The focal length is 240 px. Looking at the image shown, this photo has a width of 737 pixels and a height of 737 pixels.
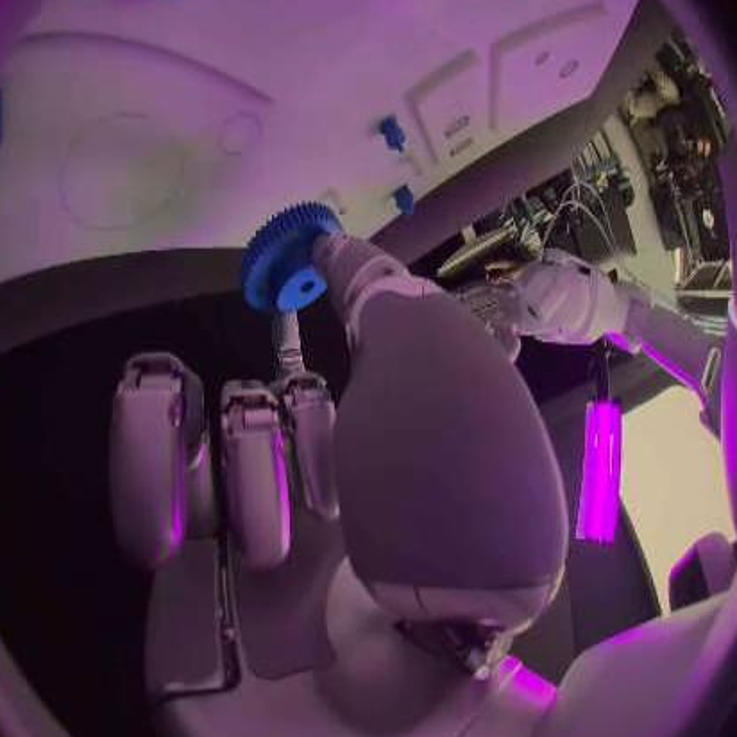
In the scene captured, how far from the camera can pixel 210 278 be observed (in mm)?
216

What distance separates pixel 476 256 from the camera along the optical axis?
4.649ft

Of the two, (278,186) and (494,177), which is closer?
(278,186)

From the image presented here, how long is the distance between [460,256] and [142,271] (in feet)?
5.305

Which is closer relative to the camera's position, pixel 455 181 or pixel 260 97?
pixel 260 97

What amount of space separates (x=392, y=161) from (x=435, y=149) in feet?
0.137

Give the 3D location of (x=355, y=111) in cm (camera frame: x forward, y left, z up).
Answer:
(11.7, 0.6, 12.9)

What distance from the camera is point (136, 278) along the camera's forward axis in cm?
13.6

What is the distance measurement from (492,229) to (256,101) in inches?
64.96

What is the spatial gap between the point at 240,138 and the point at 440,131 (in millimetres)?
157

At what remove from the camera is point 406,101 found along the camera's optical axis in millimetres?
124

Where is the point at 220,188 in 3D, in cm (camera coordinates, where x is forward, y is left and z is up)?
(11.6, 9.1, 9.1)

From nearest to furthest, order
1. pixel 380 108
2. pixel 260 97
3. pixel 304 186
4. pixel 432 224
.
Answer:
pixel 260 97 → pixel 380 108 → pixel 304 186 → pixel 432 224

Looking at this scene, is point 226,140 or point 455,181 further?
point 455,181

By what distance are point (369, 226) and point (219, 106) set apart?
0.825 feet

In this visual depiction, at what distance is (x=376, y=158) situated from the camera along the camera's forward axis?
0.174 metres

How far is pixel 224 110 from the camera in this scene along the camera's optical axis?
73 mm

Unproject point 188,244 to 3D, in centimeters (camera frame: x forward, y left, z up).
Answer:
(13.8, 13.3, 7.4)

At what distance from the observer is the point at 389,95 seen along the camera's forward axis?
0.376 ft

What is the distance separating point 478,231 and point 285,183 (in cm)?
160.2

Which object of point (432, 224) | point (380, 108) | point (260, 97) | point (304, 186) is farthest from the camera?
point (432, 224)

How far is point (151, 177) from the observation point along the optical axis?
75 mm

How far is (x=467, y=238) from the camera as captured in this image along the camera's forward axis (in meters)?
1.410
